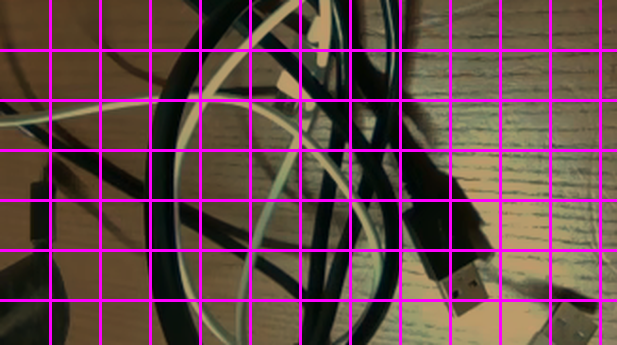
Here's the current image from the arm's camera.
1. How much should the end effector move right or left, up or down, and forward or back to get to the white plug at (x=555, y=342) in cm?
6 cm to the right / 8 cm down / 7 cm forward
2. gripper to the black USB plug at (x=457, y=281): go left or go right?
right
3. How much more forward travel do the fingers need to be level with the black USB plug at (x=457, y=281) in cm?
approximately 7 cm
